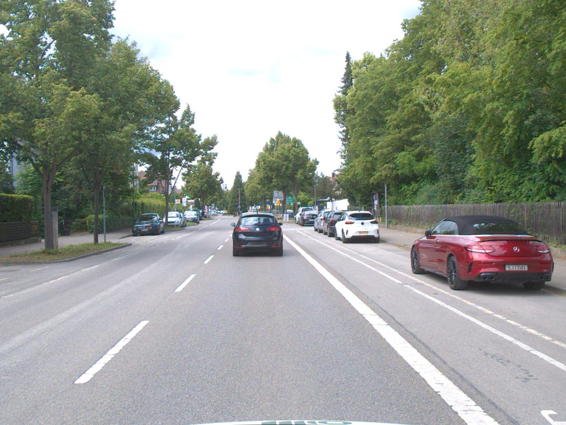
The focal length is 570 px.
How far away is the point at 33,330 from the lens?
7.69m

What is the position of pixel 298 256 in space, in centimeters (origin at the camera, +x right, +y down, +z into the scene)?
(52, 141, 1924)

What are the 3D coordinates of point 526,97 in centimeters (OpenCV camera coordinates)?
(753, -340, 1773)

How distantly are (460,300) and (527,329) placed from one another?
238cm

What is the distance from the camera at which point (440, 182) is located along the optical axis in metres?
31.7

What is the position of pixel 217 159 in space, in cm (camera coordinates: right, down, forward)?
(-567, -436, 4945)

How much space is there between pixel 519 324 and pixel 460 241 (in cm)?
357

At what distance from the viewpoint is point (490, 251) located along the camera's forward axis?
10636 millimetres

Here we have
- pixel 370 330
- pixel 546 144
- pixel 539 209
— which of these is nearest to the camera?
pixel 370 330

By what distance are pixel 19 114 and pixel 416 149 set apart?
23.1 meters

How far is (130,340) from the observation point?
692 cm

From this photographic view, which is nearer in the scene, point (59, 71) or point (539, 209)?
point (539, 209)

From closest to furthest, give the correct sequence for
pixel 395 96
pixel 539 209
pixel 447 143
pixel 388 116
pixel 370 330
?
pixel 370 330 → pixel 539 209 → pixel 447 143 → pixel 395 96 → pixel 388 116

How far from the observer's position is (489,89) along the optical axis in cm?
1849

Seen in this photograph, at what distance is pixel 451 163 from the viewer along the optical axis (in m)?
26.3

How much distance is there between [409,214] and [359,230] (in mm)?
7944

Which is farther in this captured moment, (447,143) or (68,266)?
(447,143)

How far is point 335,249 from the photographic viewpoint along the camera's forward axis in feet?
75.0

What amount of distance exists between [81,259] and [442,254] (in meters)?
13.0

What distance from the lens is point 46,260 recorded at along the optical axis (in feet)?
61.5

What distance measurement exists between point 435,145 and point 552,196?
1077 centimetres

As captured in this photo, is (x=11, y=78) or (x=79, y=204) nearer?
(x=11, y=78)

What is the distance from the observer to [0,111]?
1783 centimetres
